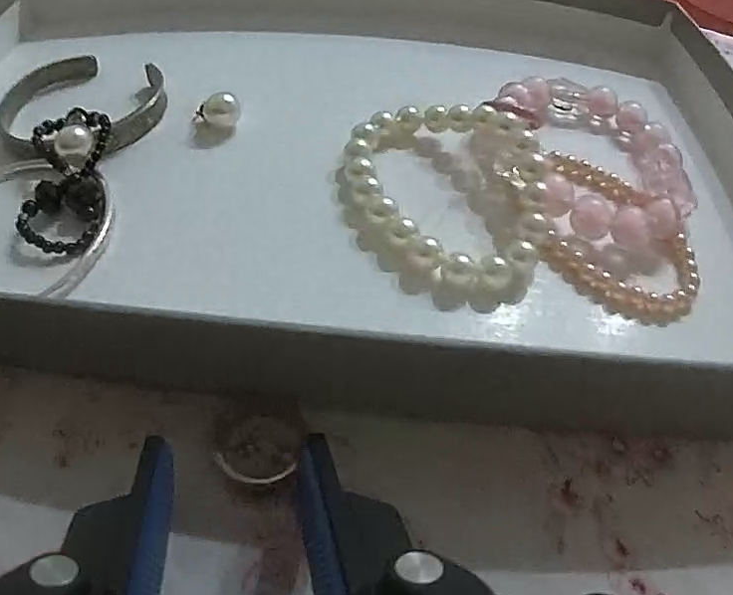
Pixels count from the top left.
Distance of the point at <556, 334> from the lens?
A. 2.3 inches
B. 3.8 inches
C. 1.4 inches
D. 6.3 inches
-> D
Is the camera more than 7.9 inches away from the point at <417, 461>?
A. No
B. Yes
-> A
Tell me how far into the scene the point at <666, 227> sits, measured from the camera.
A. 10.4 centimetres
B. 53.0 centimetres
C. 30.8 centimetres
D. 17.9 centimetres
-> D
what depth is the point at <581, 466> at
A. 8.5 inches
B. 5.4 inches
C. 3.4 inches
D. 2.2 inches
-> B
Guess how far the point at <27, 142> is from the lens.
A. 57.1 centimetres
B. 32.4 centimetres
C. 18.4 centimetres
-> C
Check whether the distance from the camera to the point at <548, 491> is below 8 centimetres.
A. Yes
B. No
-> B
